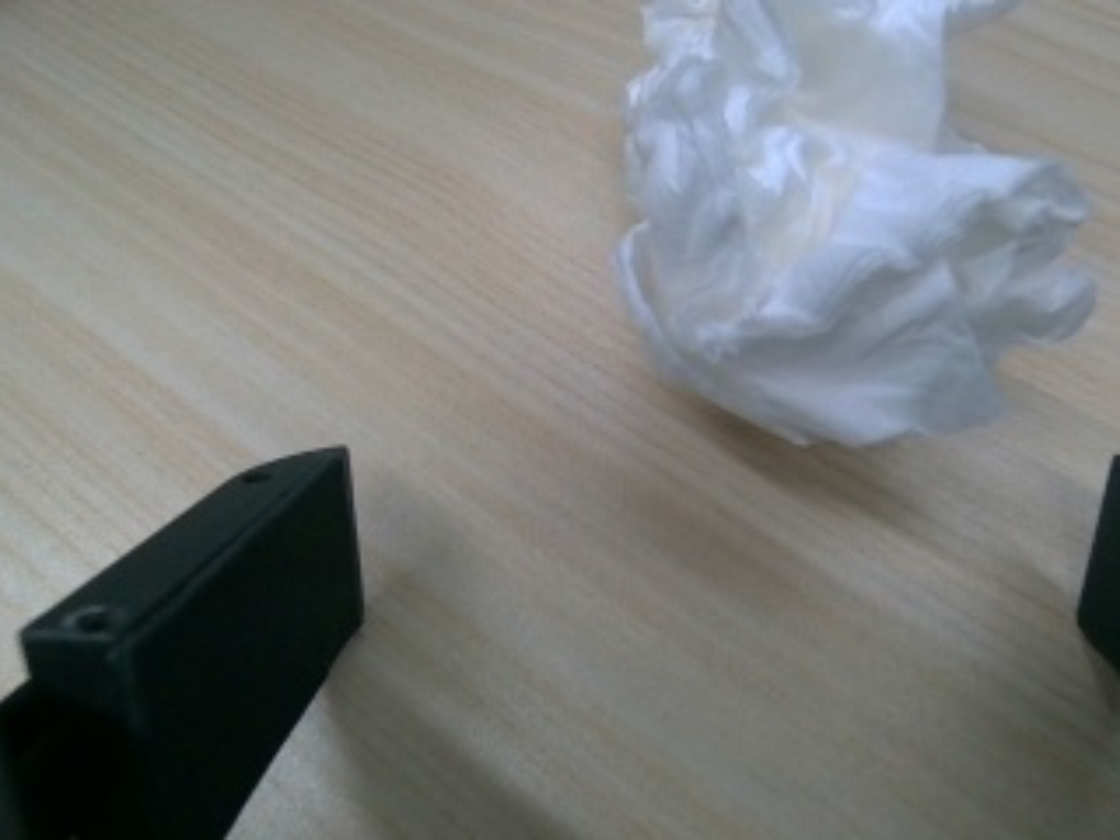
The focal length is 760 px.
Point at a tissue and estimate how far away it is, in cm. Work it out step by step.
Pixel: (838, 267)
Opposite edges: (642, 222), (1079, 222)
Size in pixels = 1079 − 642 = 437 px
Physical size ≈ 4.3 cm
Distance from the camera = focal length × physical size / size in pixels = 760 × 4.3 / 437 = 7.5 cm
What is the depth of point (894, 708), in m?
0.092
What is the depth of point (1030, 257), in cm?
7.8
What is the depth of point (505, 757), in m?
0.090
